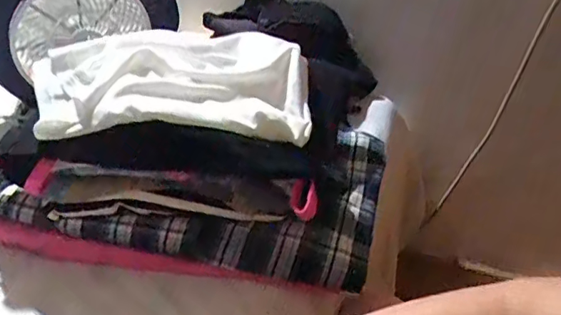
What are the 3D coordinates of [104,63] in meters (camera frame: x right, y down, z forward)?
(-0.163, -0.087, 0.477)

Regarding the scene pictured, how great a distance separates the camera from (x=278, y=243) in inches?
18.49

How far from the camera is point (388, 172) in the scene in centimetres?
90.4

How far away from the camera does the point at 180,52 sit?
1.655 feet

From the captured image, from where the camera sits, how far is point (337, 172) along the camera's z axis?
0.505m

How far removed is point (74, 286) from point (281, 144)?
223 mm

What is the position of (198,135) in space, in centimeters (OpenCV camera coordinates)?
(-6.9, -1.9, 43.8)

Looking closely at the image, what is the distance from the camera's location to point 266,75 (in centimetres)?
51.2

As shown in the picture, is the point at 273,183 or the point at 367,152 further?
the point at 367,152

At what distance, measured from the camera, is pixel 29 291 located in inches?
17.82

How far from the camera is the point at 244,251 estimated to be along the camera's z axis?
18.60 inches

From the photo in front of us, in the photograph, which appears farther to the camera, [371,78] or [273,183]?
[371,78]

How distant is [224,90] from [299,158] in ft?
0.321

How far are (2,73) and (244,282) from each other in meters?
0.418

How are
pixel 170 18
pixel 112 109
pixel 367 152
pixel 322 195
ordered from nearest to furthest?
pixel 112 109, pixel 322 195, pixel 367 152, pixel 170 18

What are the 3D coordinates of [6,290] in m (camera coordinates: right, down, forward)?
(-0.241, 0.117, 0.452)

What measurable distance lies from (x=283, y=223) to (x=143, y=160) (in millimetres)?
136

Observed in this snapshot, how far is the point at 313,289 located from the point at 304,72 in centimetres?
21.2

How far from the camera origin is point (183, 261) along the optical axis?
475 mm

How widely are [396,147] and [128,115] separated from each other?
21.14 inches

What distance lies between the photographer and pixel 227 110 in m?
0.470

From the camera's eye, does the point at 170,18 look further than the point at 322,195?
Yes

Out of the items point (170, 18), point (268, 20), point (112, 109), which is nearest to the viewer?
point (112, 109)
